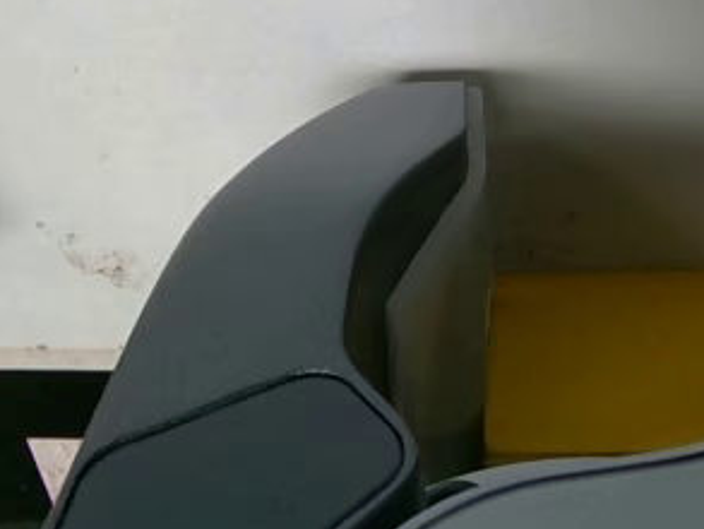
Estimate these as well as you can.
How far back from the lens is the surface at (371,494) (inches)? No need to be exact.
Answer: Close to 3 inches.
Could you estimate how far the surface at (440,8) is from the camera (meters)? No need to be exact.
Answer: Estimated at 0.13 meters.
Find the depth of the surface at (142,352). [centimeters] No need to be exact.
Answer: The surface at (142,352) sits about 8 centimeters away.
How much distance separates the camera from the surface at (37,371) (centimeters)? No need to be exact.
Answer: Around 18 centimeters.
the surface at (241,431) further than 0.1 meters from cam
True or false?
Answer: False
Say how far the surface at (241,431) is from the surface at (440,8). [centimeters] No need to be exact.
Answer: About 7 centimeters, straight-line.
